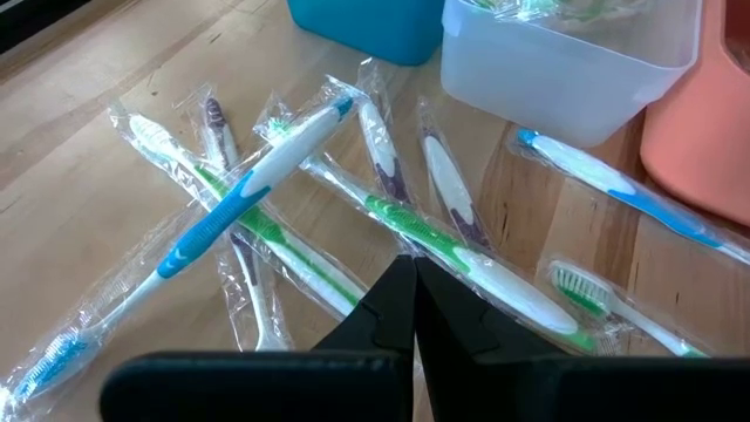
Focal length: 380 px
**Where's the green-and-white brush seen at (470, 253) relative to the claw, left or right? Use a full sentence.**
From the hand's current position, the green-and-white brush seen at (470, 253) is to the right.

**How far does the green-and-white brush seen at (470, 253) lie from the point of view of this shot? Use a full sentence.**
From the viewpoint of this photo, the green-and-white brush seen at (470, 253) is 172 mm away.

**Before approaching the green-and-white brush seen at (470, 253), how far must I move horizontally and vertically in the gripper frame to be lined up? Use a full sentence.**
To center the green-and-white brush seen at (470, 253) on the tool axis, the gripper moves 32 mm right and 20 mm down.

